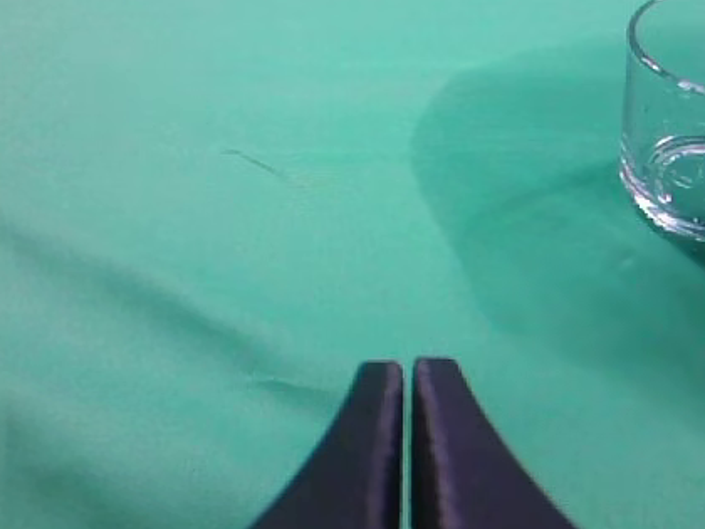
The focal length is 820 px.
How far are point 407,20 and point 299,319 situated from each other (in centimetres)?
22.4

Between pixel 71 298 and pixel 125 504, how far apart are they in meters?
0.093

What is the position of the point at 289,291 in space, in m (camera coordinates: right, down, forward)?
(-0.024, 0.010, 0.318)

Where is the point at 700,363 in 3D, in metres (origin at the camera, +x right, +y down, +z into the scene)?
(0.118, 0.033, 0.278)

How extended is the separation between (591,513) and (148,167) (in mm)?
241

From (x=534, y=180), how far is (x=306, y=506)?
0.956 feet

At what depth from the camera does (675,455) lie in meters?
0.256

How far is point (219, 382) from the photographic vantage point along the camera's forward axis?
291mm

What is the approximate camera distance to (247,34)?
45.7 centimetres

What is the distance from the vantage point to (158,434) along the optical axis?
27.9cm

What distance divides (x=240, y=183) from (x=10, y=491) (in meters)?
0.152

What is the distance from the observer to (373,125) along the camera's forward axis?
1.282 feet

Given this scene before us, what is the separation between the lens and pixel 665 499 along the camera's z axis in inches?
9.67

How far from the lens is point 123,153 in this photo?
1.271 ft

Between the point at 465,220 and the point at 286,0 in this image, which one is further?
the point at 286,0

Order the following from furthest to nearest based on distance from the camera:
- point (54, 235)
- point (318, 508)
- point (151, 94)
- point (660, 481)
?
point (151, 94) > point (54, 235) > point (660, 481) > point (318, 508)

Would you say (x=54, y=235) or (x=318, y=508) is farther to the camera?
(x=54, y=235)

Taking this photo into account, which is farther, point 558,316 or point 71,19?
point 71,19

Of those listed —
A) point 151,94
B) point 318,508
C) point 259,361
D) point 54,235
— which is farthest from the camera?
point 151,94

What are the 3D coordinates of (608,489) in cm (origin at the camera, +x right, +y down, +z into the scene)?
(7.6, 6.7, 24.9)

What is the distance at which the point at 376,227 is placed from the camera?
341 mm

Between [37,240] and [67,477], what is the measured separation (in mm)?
115

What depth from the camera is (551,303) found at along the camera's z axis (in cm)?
30.4
